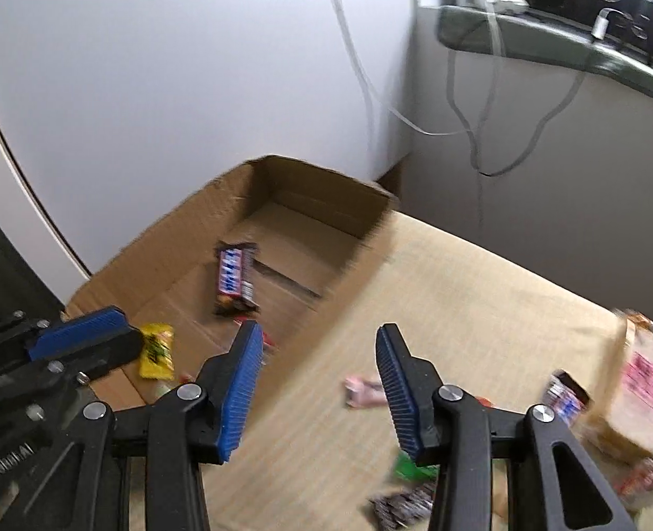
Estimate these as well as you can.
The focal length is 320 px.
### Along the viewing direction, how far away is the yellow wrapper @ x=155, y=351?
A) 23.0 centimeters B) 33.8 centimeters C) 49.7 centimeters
A

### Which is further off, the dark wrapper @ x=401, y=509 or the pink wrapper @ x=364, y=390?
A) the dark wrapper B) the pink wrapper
B

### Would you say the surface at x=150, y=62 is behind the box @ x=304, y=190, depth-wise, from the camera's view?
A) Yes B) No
B

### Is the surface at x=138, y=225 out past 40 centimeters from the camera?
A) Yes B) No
B

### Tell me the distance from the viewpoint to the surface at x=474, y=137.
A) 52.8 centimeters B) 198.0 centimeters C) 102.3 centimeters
A

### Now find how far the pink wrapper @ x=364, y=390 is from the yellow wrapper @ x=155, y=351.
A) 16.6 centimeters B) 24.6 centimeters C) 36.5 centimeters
A

